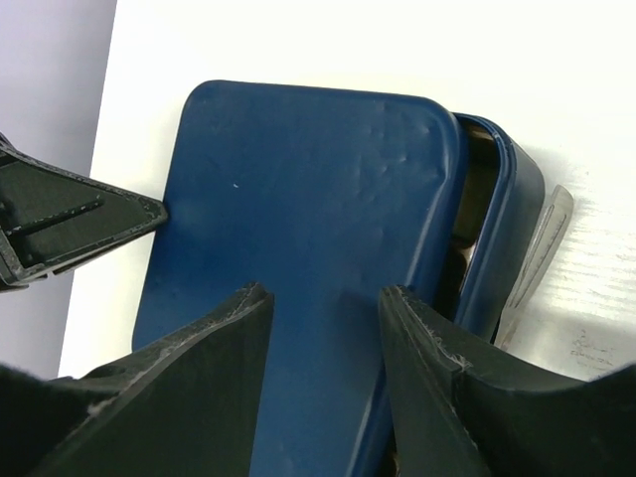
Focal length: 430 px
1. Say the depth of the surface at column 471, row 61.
The camera is 21.4 centimetres from the surface at column 471, row 61.
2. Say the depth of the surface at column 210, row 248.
The camera is 23.0 centimetres from the surface at column 210, row 248.
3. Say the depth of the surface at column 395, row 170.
The camera is 15.9 centimetres from the surface at column 395, row 170.
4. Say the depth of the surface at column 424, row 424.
The camera is 8.4 centimetres from the surface at column 424, row 424.
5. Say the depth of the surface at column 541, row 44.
The camera is 19.3 centimetres from the surface at column 541, row 44.
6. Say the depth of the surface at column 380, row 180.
The camera is 16.3 centimetres from the surface at column 380, row 180.
